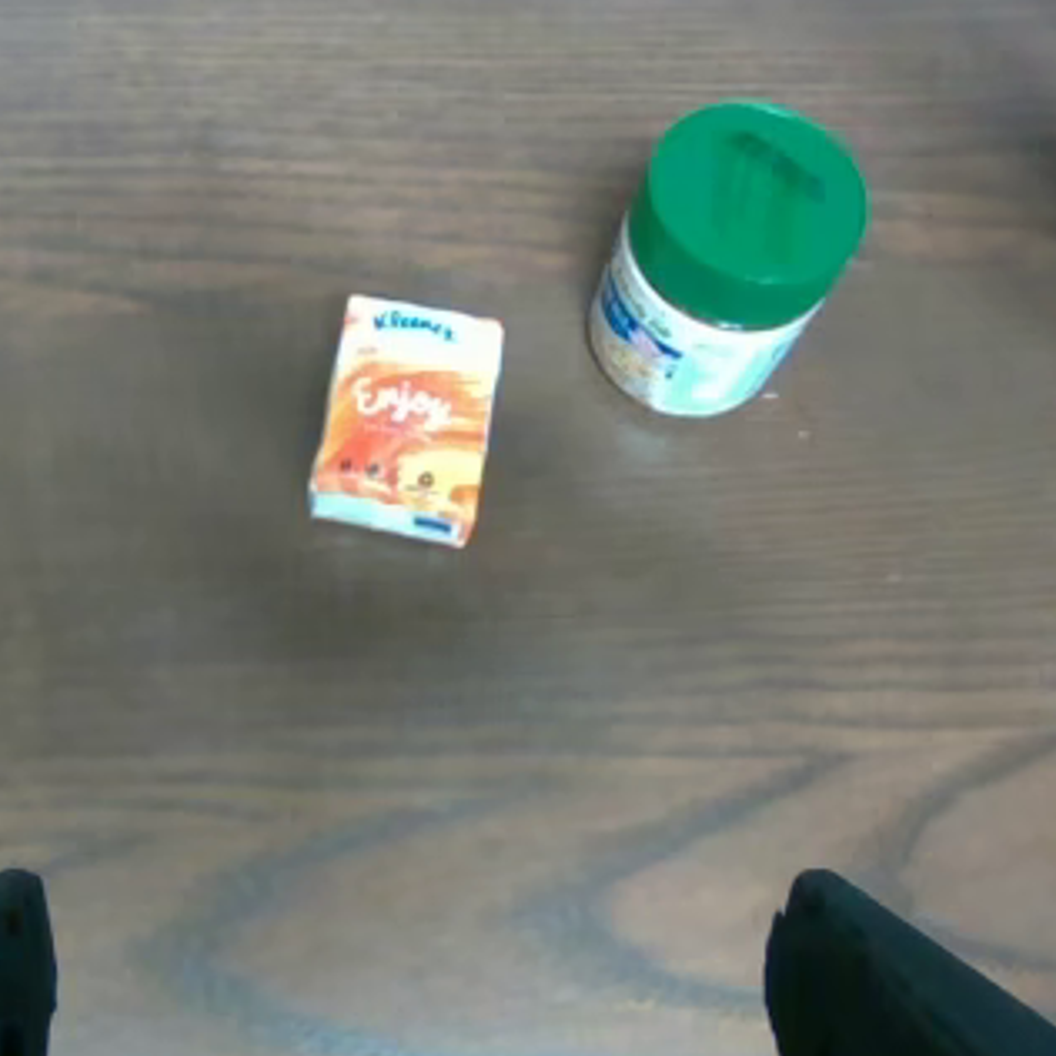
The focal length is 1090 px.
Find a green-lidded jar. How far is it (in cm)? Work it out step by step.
Location: (743, 228)
Edge pixels: (651, 407), (798, 114)
Size in pixels = √((798 − 651)² + (407 − 114)²) = 328 px
Real size ≈ 9.9 cm
Distance from the camera = focal length × real size ÷ size in pixels = 1090 × 9.9 ÷ 328 = 32.9 cm
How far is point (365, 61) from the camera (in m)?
0.43
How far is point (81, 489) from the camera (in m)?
0.36
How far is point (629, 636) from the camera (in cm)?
34.9
